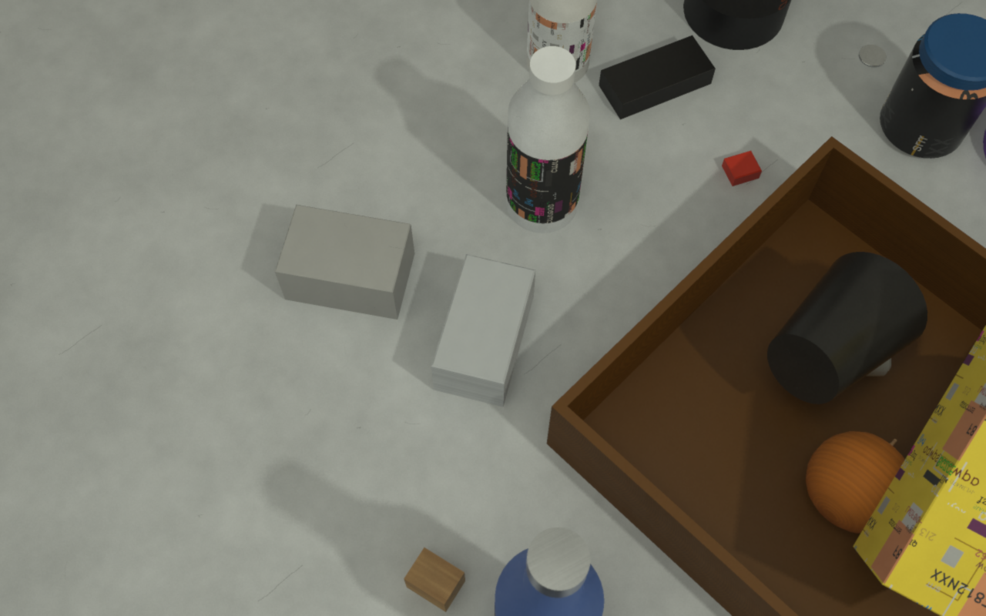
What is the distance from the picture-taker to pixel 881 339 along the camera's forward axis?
0.723 meters

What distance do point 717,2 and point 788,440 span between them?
0.365 m

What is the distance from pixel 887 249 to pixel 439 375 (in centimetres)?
35.7

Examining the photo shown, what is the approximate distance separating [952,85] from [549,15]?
303mm

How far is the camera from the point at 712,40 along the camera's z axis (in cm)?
94.3

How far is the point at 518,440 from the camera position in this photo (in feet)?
2.596

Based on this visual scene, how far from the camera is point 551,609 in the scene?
1.819 feet

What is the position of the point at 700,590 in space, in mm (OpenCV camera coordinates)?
(140, 190, 744)

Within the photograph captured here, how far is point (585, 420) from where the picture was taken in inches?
31.29

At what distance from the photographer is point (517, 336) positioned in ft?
2.550

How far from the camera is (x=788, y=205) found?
830mm

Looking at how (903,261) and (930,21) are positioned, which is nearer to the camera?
(903,261)

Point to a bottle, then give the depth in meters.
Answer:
[550,579], 0.518 meters

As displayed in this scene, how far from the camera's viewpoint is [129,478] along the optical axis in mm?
778

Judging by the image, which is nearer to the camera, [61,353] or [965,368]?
[965,368]

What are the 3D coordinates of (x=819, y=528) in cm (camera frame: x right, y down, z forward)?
(22.5, 15.2, 76.0)

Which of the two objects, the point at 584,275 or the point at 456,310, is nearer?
the point at 456,310

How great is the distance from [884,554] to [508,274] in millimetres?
314

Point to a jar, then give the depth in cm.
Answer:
(939, 88), 82.2 cm
